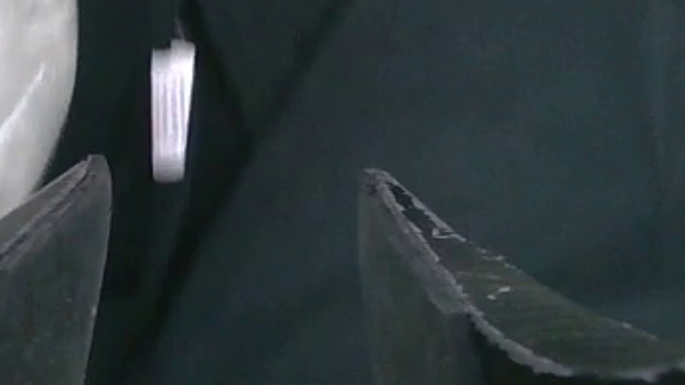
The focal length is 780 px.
- The gripper won't move. Which way, right or left in this image, does the white label have to travel to get in line with it?
- Right.
- As seen in the picture, which way should the gripper move horizontally to close the gap between itself and the black cloth at (616, 52)?
- Right.
- do the fingertips overshoot the black cloth at (616, 52) when the gripper goes 310 mm forward? (yes/no)
- Yes.
